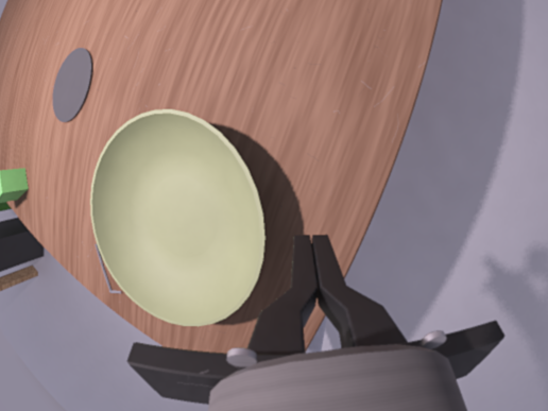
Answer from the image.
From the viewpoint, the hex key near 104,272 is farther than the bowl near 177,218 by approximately 1.9 in.
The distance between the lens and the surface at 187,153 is 8.7 in.
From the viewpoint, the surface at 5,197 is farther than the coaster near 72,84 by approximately 1.7 in.
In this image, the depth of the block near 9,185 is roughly 11.6 in.
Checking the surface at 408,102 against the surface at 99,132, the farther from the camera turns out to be the surface at 99,132.
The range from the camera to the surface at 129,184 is 9.5 in.
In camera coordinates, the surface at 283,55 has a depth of 7.7 in.
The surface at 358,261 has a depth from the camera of 36.5 in.
